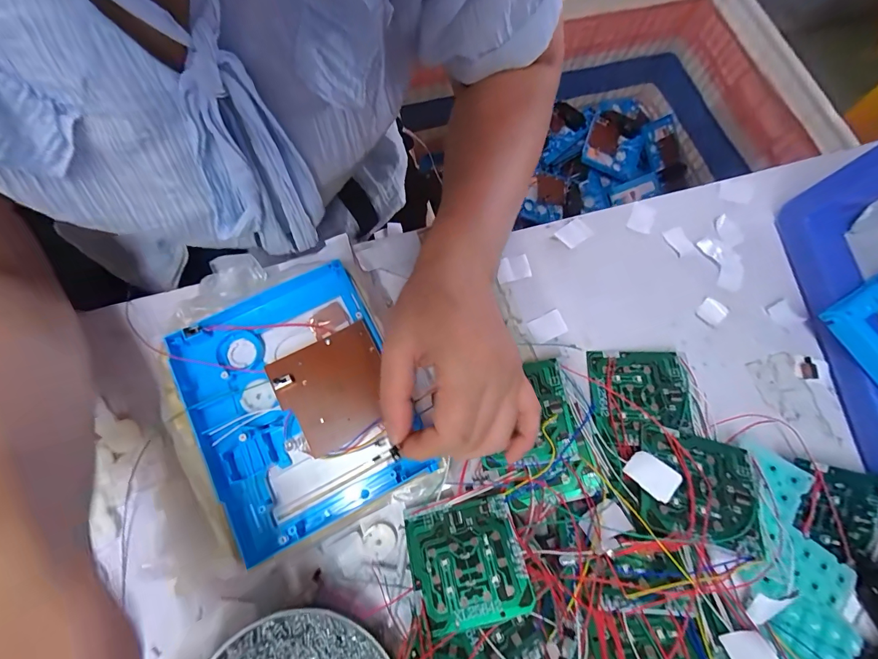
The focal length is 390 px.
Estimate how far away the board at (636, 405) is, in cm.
28.7
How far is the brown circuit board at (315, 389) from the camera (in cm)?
27.0
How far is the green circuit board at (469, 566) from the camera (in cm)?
25.4
